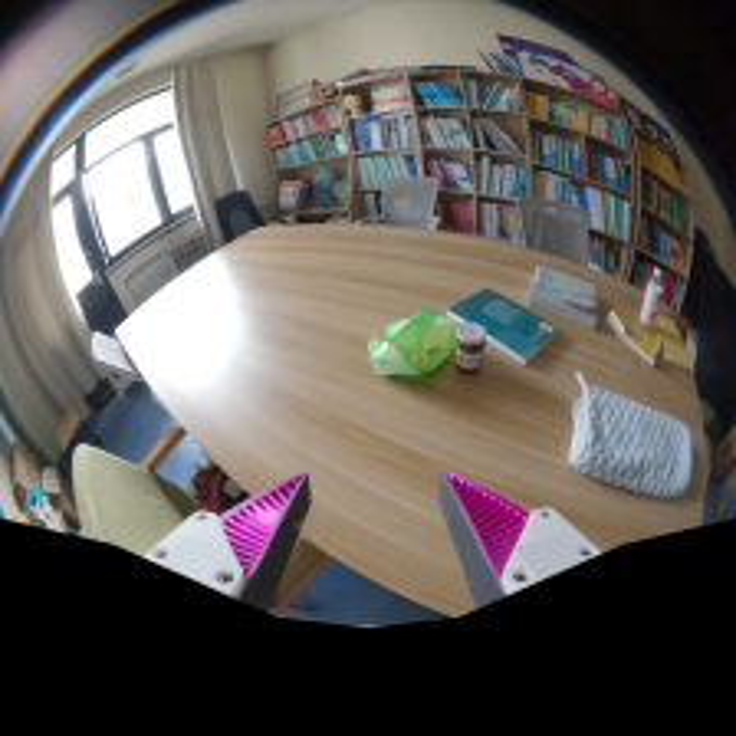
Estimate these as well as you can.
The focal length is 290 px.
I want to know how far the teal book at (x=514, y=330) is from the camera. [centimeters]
60.2
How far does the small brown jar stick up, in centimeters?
9.1
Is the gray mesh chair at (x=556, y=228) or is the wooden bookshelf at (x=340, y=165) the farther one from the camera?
wooden bookshelf
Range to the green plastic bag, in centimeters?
55.1
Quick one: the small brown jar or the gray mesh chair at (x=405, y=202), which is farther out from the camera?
gray mesh chair
